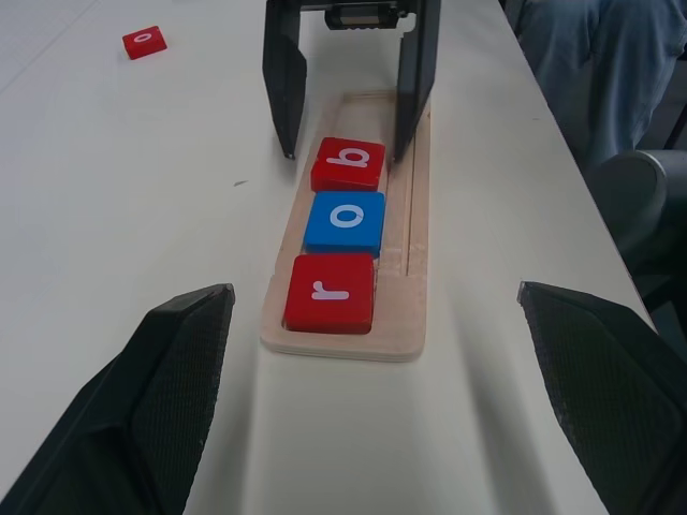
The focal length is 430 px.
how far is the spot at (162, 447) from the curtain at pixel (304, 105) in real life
I don't see any curtain in this image.
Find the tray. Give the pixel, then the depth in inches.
(413, 273), 6.0 inches
